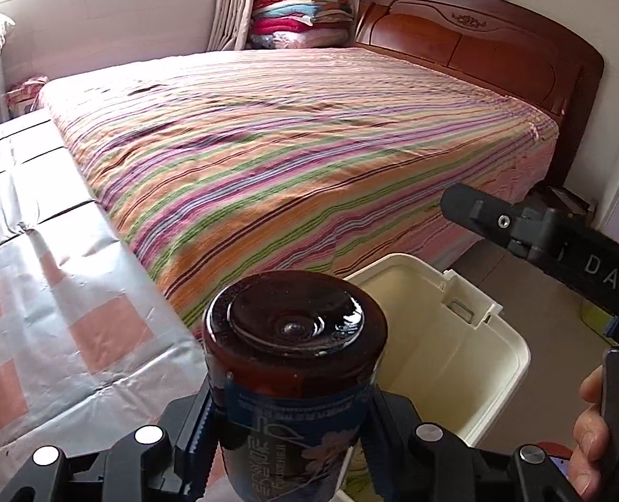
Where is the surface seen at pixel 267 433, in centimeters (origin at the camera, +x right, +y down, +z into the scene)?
(-1.0, 4.3, 7.6)

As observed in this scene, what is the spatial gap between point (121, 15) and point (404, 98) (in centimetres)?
226.9

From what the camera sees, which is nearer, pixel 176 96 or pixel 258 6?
pixel 176 96

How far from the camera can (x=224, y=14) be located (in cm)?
233.9

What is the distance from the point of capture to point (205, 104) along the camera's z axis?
669 millimetres

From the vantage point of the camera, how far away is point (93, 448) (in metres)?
0.161

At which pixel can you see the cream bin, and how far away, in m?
(474, 347), 0.302 m

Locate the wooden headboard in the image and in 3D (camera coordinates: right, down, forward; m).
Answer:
[480,41], at (1.029, -1.262, 1.670)

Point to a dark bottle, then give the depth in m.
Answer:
[295, 347], 0.077 m

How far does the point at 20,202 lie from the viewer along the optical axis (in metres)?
0.360

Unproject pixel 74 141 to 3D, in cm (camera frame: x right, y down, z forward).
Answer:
(-44.5, -22.1, 55.0)

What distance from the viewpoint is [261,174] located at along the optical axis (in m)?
0.441

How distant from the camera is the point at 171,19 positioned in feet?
7.192

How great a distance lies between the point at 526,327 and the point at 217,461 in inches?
42.98

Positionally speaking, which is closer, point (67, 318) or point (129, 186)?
point (67, 318)

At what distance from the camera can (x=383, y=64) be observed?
1653mm

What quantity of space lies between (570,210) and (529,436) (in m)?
1.326

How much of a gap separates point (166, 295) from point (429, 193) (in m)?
0.485

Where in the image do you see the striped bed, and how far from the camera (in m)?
(318, 163), 0.479 m

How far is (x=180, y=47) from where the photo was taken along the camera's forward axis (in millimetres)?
2384

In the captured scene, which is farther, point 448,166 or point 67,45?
point 67,45

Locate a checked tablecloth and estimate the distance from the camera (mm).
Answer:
(58, 289), 256 mm
